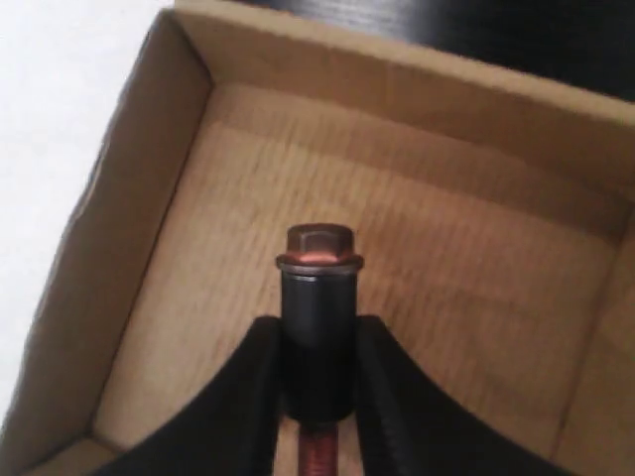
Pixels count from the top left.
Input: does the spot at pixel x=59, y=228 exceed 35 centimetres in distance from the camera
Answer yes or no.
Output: no
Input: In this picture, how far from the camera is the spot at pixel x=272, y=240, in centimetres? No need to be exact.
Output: Estimated at 17 centimetres.
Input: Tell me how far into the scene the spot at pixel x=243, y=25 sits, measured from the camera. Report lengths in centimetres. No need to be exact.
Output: Approximately 14 centimetres.
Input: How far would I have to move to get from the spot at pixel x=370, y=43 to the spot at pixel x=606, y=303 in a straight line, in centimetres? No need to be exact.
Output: The distance is about 10 centimetres.
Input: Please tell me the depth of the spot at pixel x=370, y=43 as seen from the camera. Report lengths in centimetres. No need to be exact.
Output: 14 centimetres, roughly.
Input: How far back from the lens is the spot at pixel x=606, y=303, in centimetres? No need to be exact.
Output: Around 15 centimetres.
